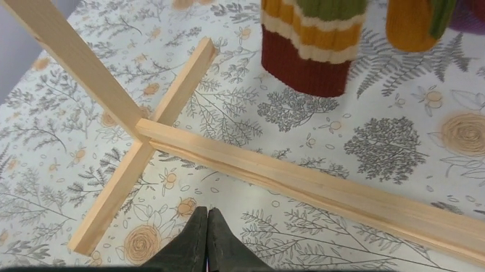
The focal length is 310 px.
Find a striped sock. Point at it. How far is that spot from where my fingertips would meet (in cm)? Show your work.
Where the fingertips would meet: pixel (207, 215), depth ≈ 14.9 cm
Striped sock: pixel (312, 28), depth ≈ 17.2 cm
Ahead = object depth - fingertip depth = 17.2 - 14.9 = 2.3 cm
Right of the fingertips ≈ 5.7 cm
Down from the fingertips ≈ -10.1 cm
Straight-line distance = √(ahead² + right² + down²) = √(2.3² + 5.7² + (-10.1)²) = 11.8 cm
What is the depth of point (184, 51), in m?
0.40
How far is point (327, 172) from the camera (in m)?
0.27
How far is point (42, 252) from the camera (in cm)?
33.6
